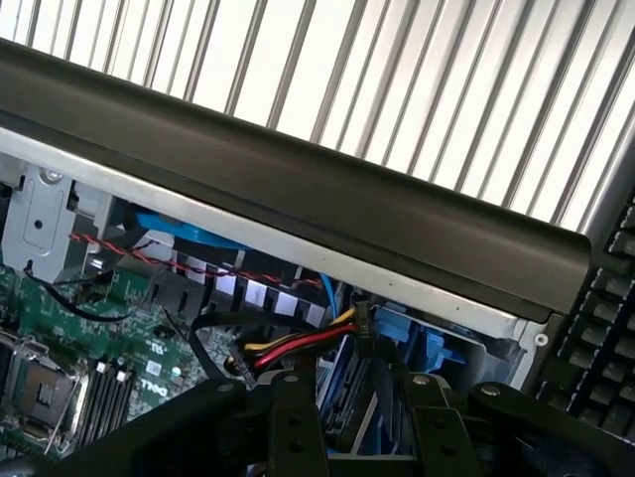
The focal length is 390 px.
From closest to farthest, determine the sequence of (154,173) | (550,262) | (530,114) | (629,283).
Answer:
(550,262)
(154,173)
(629,283)
(530,114)

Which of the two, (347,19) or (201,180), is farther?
(347,19)

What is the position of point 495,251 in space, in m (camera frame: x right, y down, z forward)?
(0.069, 0.003, 0.149)

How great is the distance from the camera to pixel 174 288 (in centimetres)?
25.6

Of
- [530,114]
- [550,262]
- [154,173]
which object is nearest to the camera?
[550,262]

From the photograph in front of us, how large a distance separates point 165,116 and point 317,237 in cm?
8.3

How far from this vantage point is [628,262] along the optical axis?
0.901ft

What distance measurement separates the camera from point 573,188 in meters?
0.303

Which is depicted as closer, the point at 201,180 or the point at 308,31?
the point at 201,180

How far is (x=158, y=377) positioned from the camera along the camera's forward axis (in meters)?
0.354

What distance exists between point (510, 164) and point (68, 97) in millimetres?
299

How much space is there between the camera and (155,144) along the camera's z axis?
6.54 inches

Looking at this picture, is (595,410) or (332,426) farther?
(595,410)

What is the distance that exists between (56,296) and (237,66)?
25.4 centimetres

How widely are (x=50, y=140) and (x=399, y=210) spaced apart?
0.520 ft

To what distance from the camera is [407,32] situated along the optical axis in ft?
1.036

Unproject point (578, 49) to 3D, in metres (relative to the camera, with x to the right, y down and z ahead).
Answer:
(0.202, -0.149, 0.298)

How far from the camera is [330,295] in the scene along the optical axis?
22.6 cm

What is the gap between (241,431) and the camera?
97mm

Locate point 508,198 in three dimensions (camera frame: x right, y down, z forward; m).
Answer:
(0.153, -0.036, 0.311)

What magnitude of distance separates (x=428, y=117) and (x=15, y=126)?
27.3 centimetres

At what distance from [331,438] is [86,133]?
0.181 m

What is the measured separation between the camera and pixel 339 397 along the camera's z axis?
0.187m
